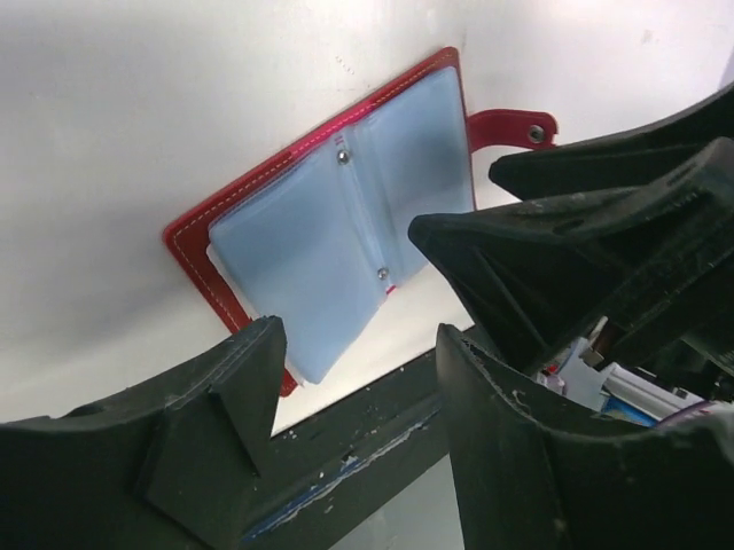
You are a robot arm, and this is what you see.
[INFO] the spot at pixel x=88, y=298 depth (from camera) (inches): 5.8
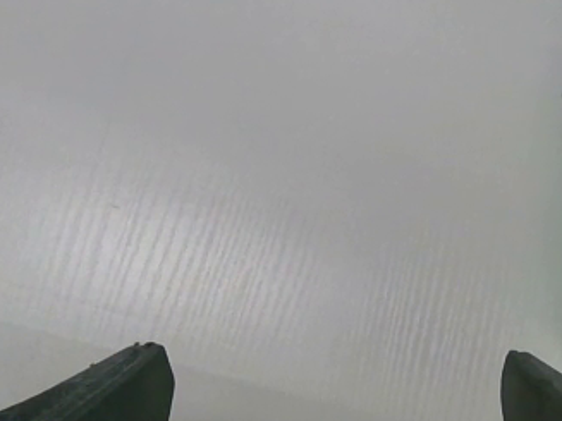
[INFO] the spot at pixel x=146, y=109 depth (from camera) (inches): 12.6
